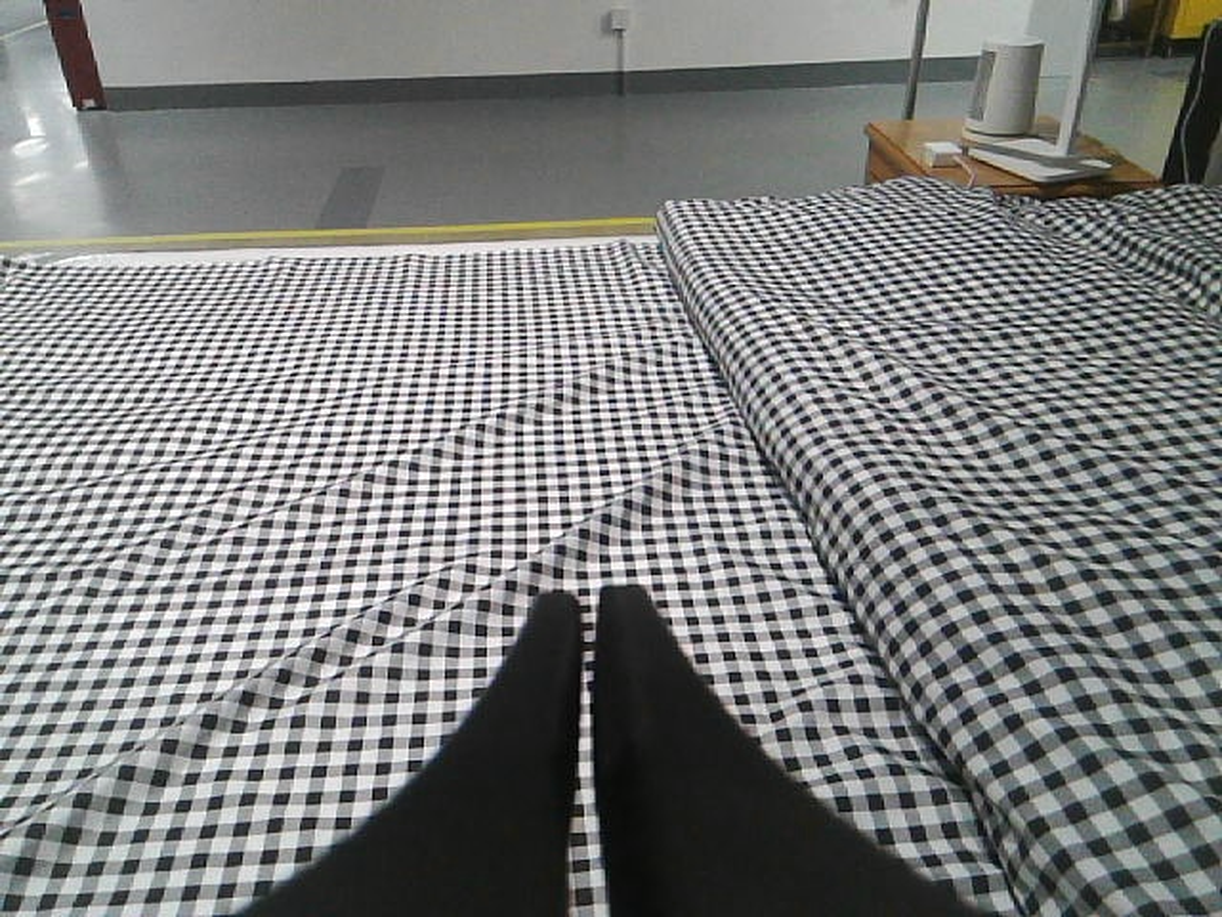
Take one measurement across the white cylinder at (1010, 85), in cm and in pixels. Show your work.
Physical size ≈ 11.7 cm
Edge pixels: (976, 81), (1038, 89)
Size in pixels = sqrt((1038 - 976)^2 + (89 - 81)^2) = 63 px
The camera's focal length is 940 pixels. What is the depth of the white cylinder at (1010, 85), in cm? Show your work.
Distance = focal length * physical size / size in pixels = 940 * 11.7 / 63 = 174.6 cm
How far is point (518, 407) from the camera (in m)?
1.04
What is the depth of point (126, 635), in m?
0.74
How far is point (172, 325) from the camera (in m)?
1.25
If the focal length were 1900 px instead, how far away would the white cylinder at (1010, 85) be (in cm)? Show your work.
Distance = focal length * physical size / size in pixels = 1900 * 11.7 / 63 = 352.9 cm
